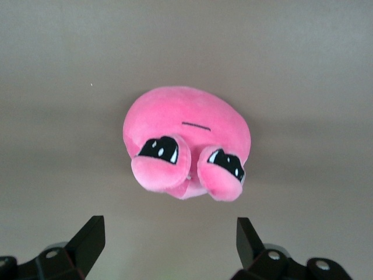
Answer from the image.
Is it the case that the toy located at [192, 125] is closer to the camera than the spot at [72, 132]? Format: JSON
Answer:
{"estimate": true}
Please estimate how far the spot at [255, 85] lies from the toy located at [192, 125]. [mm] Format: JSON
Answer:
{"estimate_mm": 174}
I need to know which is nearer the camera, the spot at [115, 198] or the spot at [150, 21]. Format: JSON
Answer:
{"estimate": "spot at [150, 21]"}
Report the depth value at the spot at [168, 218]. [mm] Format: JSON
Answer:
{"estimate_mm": 461}
